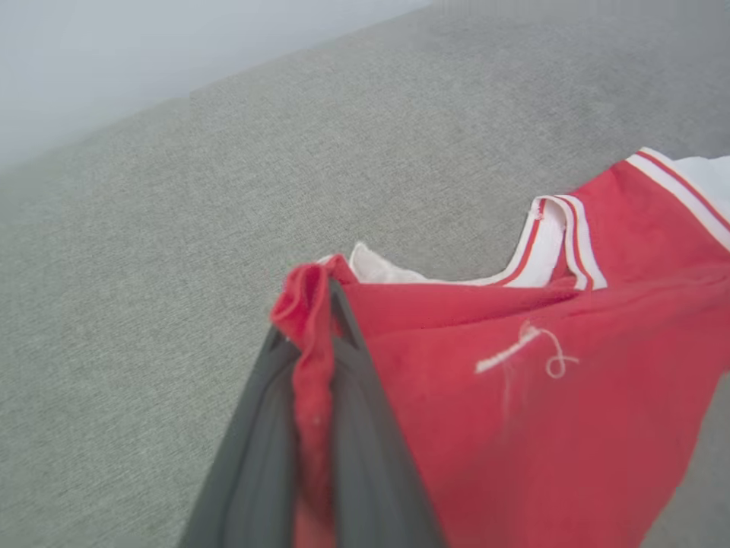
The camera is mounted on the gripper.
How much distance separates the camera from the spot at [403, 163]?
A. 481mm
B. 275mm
B
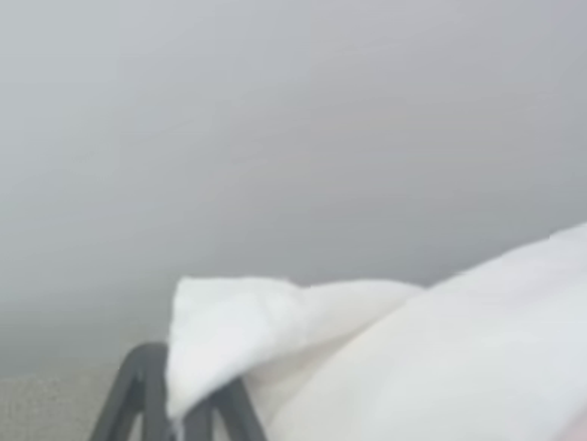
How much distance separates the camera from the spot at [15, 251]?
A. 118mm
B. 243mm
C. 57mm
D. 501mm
D
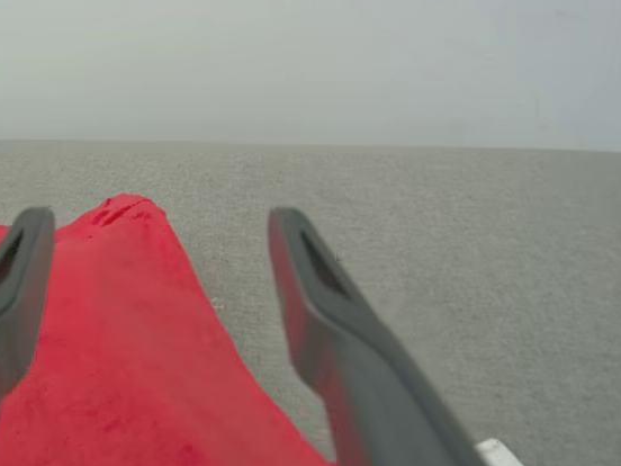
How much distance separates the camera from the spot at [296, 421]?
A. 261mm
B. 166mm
A
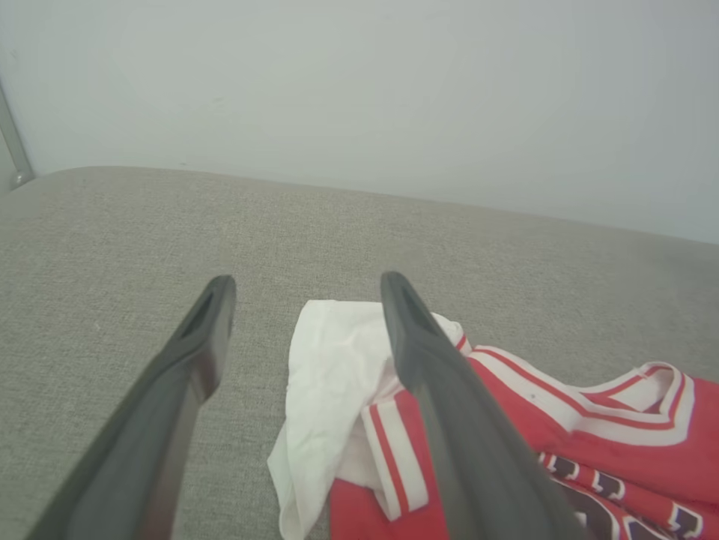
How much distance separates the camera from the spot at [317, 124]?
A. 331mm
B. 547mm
B
